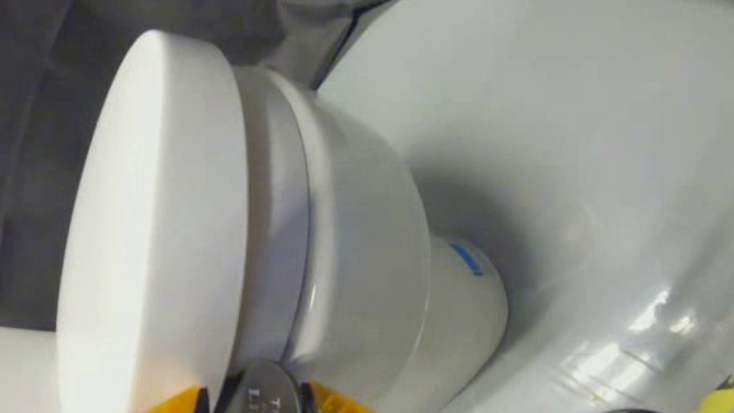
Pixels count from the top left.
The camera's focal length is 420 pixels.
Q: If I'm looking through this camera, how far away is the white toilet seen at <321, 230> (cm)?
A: 16.2 cm.
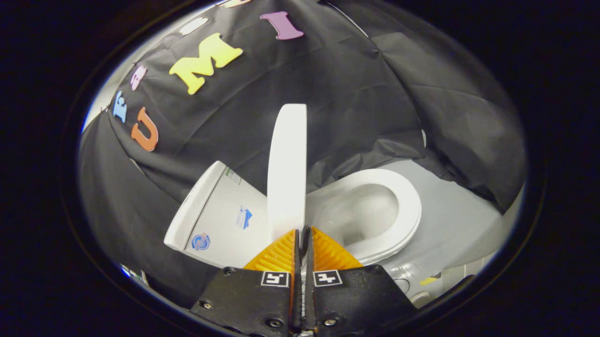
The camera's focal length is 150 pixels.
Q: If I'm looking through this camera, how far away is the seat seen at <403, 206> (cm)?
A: 32.4 cm.
